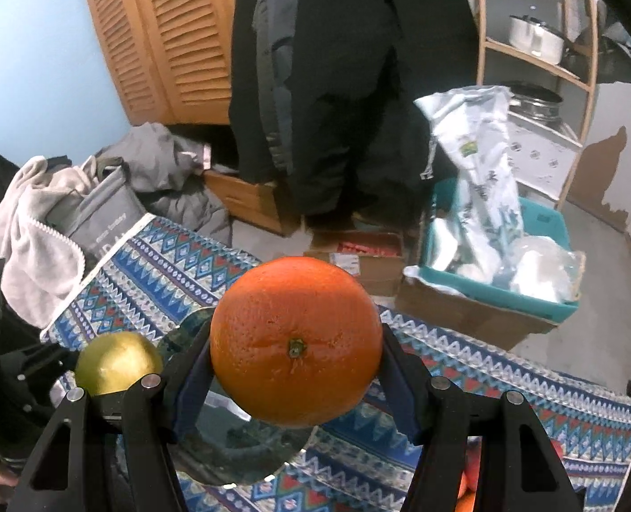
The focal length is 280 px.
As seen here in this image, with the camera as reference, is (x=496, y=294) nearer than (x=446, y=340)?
No

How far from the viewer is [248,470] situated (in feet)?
0.81

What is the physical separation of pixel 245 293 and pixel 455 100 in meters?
0.43

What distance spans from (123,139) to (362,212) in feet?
2.73

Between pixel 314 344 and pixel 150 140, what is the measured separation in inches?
34.79

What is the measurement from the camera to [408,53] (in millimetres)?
355

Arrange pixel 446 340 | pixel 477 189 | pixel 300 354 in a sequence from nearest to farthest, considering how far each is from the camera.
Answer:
pixel 300 354 → pixel 446 340 → pixel 477 189

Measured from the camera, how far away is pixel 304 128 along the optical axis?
1.466ft

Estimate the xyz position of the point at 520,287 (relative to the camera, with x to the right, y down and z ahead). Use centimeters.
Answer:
(37.4, 5.5, 39.8)

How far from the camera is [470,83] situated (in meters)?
0.43

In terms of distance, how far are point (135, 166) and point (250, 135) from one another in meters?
0.41

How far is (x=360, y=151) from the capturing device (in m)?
0.54

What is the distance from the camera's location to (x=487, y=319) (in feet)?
1.48

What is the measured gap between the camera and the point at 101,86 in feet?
2.32

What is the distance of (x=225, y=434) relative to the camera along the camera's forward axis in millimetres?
281

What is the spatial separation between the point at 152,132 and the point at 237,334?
0.90 m

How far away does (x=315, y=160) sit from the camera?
0.49 meters

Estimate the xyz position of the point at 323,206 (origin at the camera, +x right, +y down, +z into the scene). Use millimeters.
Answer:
(16, -104, 573)

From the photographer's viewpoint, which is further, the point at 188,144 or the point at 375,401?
the point at 188,144

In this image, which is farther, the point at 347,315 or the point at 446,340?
the point at 446,340

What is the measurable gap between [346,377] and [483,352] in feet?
1.03

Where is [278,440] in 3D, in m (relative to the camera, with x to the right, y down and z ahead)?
(-0.039, 0.214, 0.267)

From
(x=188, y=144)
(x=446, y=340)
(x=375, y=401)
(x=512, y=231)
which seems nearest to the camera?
(x=375, y=401)
